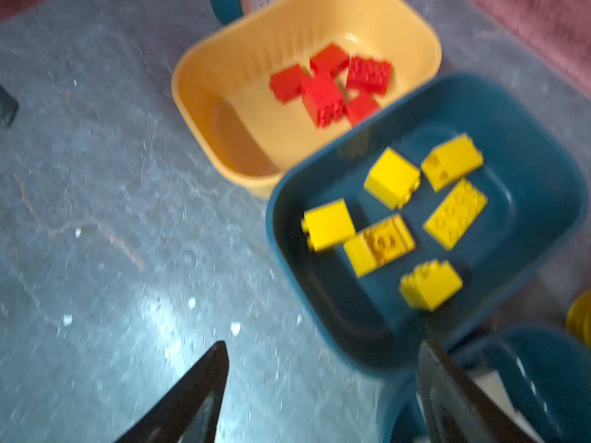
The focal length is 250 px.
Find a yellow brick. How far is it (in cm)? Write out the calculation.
Position in the image: (455, 157)
Edge pixels: (441, 144), (460, 177)
Span in pixels = sqrt((460 - 441)**2 + (177 - 144)**2) = 38 px
True span ~ 3.5 cm
Depth = focal length * true span / span in pixels = 250 * 3.5 / 38 = 23.0 cm
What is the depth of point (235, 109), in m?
0.296
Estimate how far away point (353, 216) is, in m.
0.258
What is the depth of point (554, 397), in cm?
19.7
